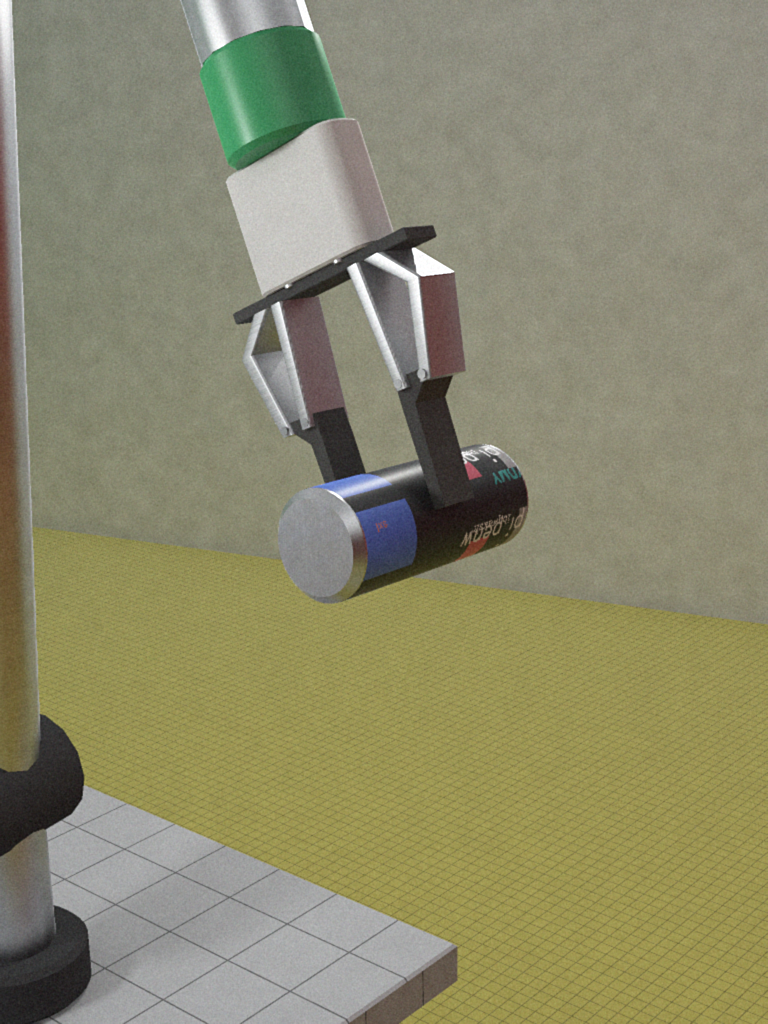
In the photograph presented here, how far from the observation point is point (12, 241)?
0.83m

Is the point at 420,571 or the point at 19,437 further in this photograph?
the point at 19,437

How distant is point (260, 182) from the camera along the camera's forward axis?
0.73 m

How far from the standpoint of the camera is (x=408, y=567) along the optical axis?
70.0 centimetres

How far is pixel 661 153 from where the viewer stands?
3.85 metres

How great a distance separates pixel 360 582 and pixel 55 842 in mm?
590

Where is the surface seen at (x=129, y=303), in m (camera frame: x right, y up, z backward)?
(-0.778, 0.637, -4.674)

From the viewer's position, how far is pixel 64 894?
42.95 inches

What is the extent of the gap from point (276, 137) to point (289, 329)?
0.298 ft

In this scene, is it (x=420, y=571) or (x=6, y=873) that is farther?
(x=6, y=873)

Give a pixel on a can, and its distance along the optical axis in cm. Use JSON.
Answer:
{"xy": [396, 525], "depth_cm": 68.5}

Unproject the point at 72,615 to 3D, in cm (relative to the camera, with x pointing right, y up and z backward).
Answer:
(-86.2, -28.6, -423.5)

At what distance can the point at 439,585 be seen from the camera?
4.41 m

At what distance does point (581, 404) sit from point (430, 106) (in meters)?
0.89

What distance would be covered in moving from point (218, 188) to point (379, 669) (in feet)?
5.06

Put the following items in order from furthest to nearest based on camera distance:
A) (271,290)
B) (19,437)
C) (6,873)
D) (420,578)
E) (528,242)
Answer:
(420,578) → (528,242) → (6,873) → (19,437) → (271,290)

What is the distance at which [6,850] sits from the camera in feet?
3.02

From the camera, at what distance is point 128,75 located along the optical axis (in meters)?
4.46
